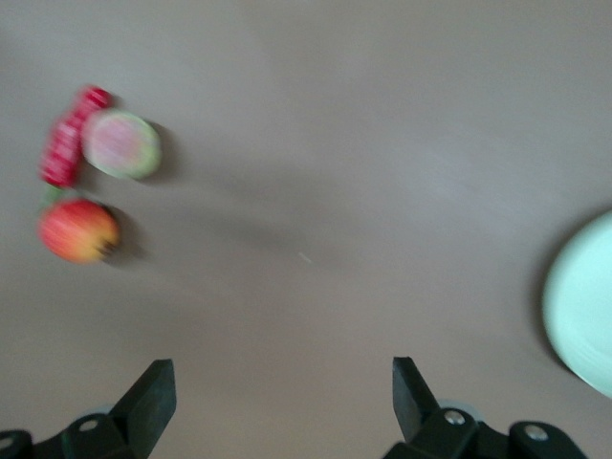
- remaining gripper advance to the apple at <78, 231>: 10.8 inches.
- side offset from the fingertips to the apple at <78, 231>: 10.1 inches to the left.
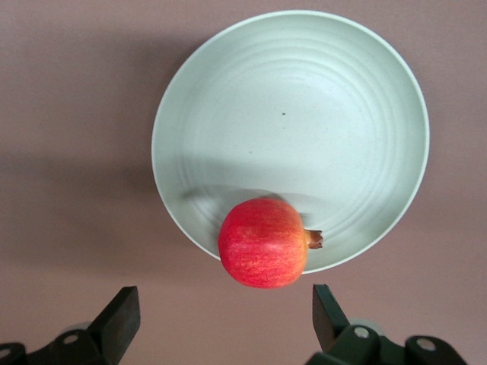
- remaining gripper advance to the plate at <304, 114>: 3.6 inches.
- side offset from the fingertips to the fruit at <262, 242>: 1.0 inches to the right.
